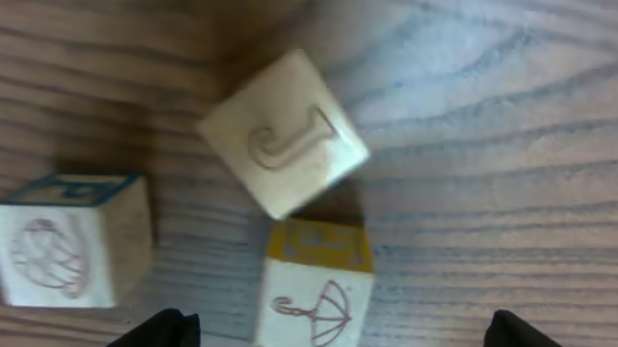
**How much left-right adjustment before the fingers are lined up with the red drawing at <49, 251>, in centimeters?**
Left: 7.1 cm.

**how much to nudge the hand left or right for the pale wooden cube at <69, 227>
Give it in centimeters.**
Left: 6.5 cm.

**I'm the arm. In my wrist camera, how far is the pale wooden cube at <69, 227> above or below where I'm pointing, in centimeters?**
Up: 2.0 cm.

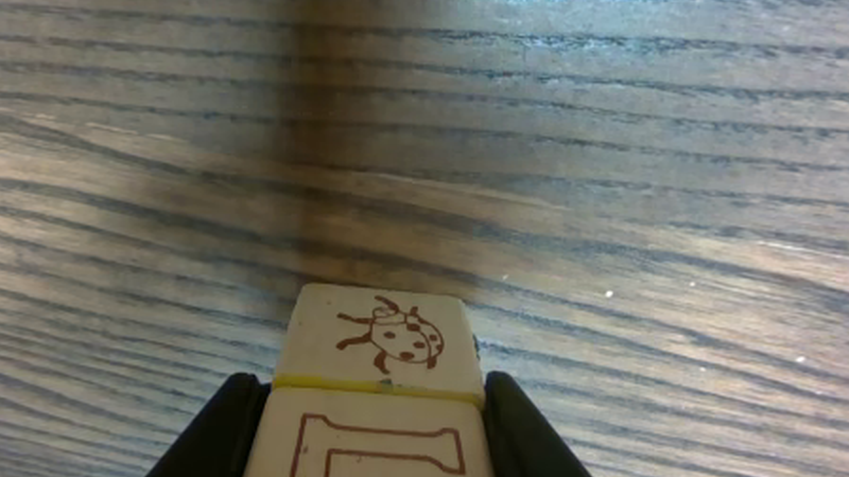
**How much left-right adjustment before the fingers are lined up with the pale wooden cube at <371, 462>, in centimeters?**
Right: 0.3 cm.

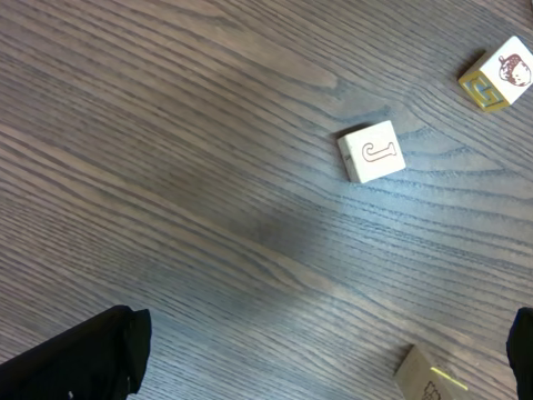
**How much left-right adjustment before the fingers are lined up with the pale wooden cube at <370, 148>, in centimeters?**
Right: 3.3 cm.

